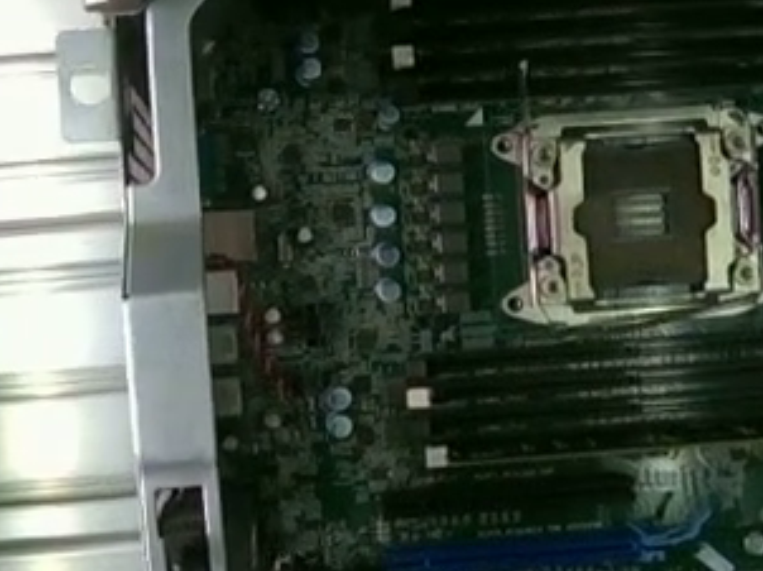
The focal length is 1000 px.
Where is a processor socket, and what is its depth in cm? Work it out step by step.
Location: (637, 195)
Opposite edges: (523, 222), (755, 207)
Size in pixels = sqrt((755 - 523)^2 + (222 - 207)^2) = 232 px
Physical size: about 8.3 cm
Depth = focal length * physical size / size in pixels = 1000 * 8.3 / 232 = 35.8 cm
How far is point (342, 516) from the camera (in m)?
0.353
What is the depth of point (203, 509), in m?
0.203
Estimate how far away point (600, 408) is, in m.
0.350
